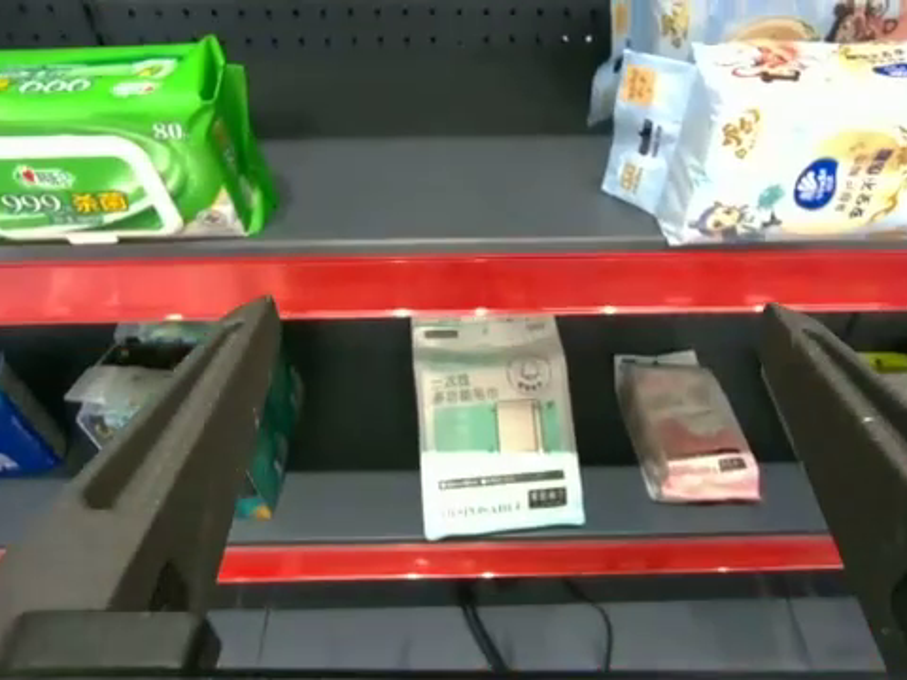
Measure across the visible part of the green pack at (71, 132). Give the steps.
Physical size: about 10.7 cm
Edge pixels: (69, 49), (75, 243)
Size in pixels = sqrt((75 - 69)^2 + (243 - 49)^2) = 194 px
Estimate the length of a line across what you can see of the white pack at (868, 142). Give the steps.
Physical size: about 11.4 cm
Edge pixels: (866, 42), (870, 239)
Size in pixels = sqrt((870 - 866)^2 + (239 - 42)^2) = 197 px
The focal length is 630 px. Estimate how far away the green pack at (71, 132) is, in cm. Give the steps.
Distance from the camera = focal length * physical size / size in pixels = 630 * 10.7 / 194 = 34.7 cm
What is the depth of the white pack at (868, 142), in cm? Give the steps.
Distance from the camera = focal length * physical size / size in pixels = 630 * 11.4 / 197 = 36.5 cm
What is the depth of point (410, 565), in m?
0.66
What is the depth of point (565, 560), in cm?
67.1
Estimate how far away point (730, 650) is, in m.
0.95
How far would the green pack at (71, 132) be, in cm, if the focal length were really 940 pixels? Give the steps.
Distance from the camera = focal length * physical size / size in pixels = 940 * 10.7 / 194 = 51.8 cm
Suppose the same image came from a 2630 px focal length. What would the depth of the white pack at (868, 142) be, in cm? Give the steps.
Distance from the camera = focal length * physical size / size in pixels = 2630 * 11.4 / 197 = 152.2 cm
